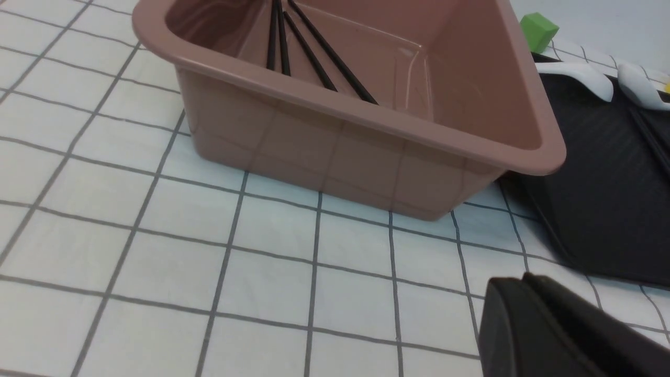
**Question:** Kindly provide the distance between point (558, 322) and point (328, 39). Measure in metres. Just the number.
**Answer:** 0.387

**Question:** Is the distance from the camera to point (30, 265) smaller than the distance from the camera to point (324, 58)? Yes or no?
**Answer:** yes

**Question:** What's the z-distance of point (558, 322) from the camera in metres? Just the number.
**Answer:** 0.095

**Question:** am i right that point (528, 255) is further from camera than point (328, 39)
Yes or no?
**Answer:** no

